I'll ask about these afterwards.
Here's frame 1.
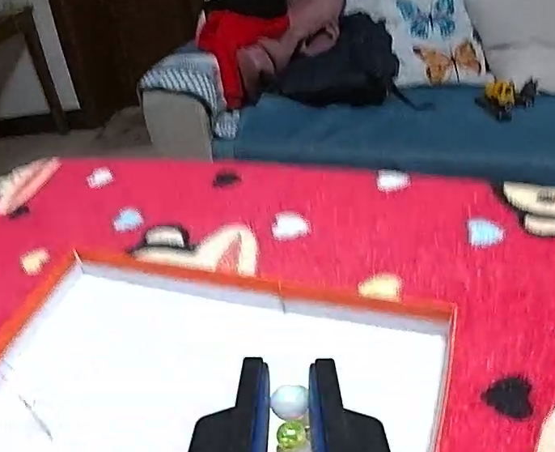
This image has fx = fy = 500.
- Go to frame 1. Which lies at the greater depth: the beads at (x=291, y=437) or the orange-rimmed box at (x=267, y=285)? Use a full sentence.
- In terms of distance to the camera, between the beads at (x=291, y=437) and the orange-rimmed box at (x=267, y=285) the larger belongs to the orange-rimmed box.
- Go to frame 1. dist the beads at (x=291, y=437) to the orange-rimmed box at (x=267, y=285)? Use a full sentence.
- The straight-line distance between the beads at (x=291, y=437) and the orange-rimmed box at (x=267, y=285) is 8.6 in.
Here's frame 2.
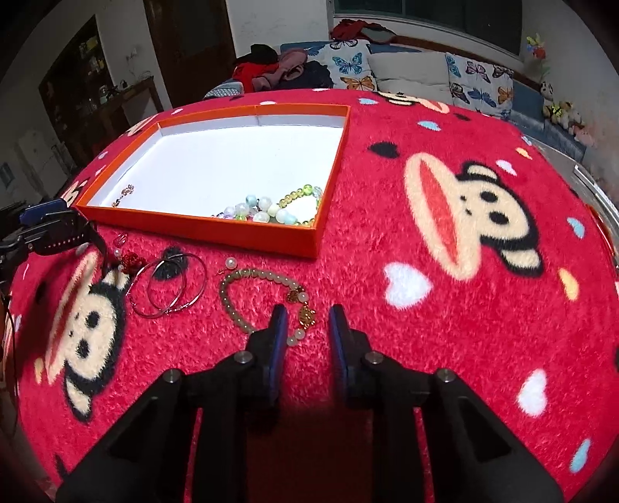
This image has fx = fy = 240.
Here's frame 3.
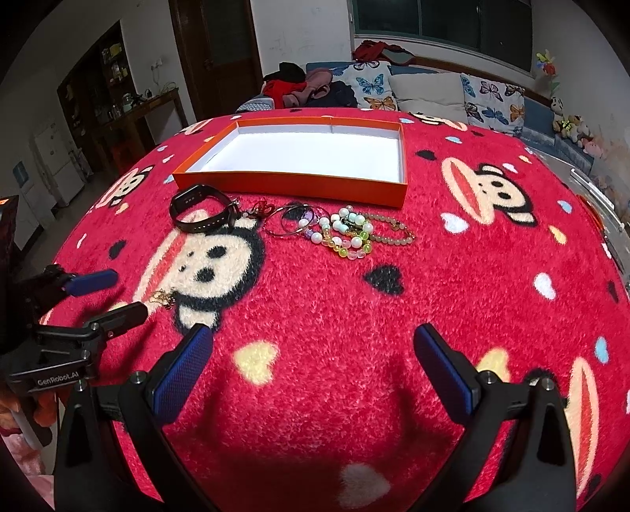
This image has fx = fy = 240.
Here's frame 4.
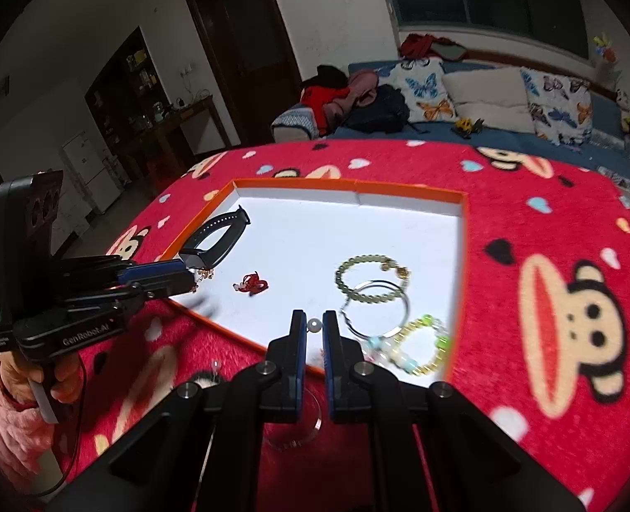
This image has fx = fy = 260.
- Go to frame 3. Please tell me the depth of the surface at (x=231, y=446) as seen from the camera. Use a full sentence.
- Looking through the camera, the surface at (x=231, y=446) is about 4.2 in away.
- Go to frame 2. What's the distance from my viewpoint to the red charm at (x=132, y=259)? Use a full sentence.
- The estimated depth of the red charm at (x=132, y=259) from the camera is 5.7 in.
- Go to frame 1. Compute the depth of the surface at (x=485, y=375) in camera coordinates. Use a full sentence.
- The surface at (x=485, y=375) is at a depth of 10.9 in.
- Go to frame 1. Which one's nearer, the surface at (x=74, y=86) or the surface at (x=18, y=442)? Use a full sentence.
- Of the surface at (x=18, y=442) and the surface at (x=74, y=86), the one nearer the lens is the surface at (x=18, y=442).
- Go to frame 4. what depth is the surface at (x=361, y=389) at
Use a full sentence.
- In camera coordinates, the surface at (x=361, y=389) has a depth of 2.9 in.
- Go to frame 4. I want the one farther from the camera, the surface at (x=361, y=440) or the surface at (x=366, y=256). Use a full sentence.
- When the surface at (x=361, y=440) and the surface at (x=366, y=256) are compared by camera distance, the farther is the surface at (x=366, y=256).
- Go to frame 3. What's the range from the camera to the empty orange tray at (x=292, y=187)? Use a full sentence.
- Measured from the camera, the empty orange tray at (x=292, y=187) is 9.9 in away.
